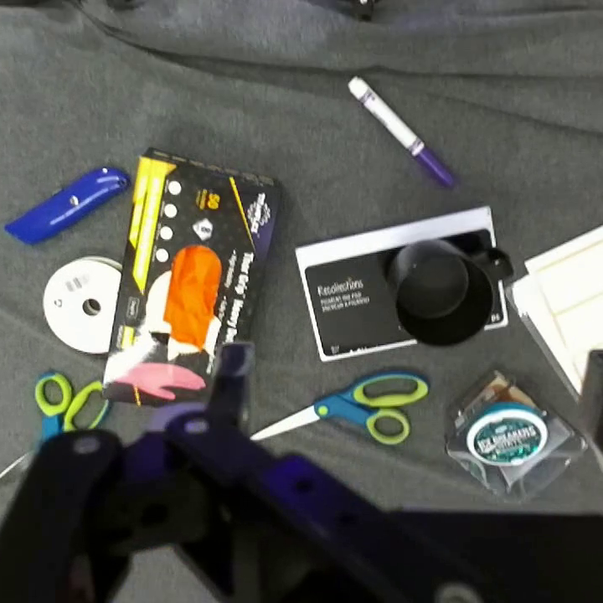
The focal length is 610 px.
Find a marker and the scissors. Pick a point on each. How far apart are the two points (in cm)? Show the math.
Marker: pixel (398, 126), depth: about 58.8 cm
Scissors: pixel (351, 407), depth: about 66.2 cm
Offset in the image plane: about 28.5 cm
Depth offset = 66.2 - 58.8 = 7.4 cm
Total distance = sqrt(offset in the image plane^2 + depth offset^2) = sqrt(28.5^2 + 7.4^2) = 29.4 cm
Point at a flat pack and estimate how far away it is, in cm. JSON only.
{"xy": [351, 309], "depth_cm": 63.6}
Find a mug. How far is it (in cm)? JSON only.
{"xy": [435, 293], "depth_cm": 58.8}
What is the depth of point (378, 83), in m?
0.588
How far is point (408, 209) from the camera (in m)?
0.616
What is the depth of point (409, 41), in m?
0.566
